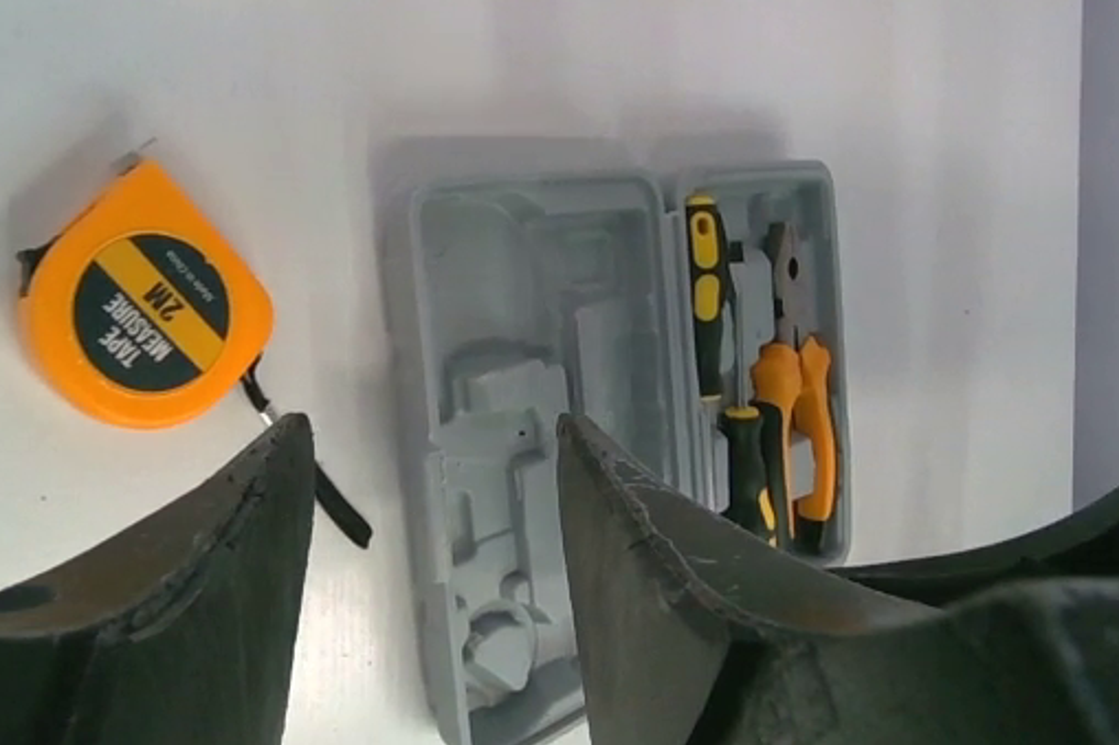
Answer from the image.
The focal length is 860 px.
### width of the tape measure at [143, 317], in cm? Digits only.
5.6

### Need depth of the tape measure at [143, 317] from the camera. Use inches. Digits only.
8.6

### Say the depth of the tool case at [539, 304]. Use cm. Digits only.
32.1

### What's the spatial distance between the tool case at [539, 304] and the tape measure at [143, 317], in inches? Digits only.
6.0

